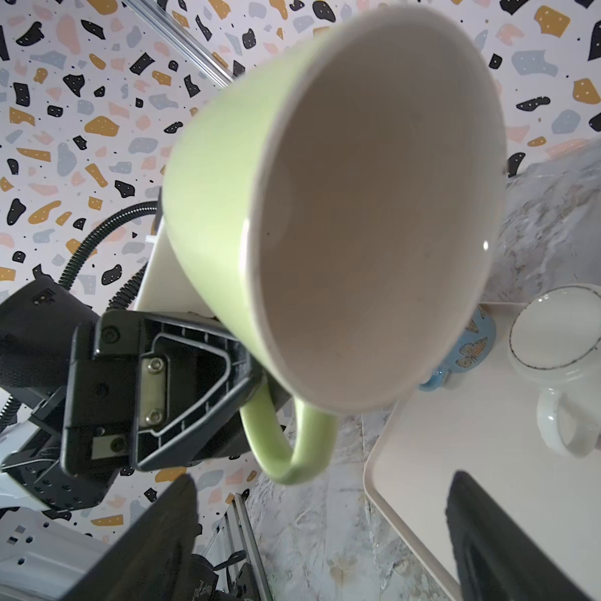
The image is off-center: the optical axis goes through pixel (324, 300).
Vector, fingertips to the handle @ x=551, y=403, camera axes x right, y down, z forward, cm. 16.2, 1.9, 14.4
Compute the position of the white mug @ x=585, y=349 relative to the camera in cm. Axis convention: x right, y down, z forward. 17.6, 3.2, 22.6
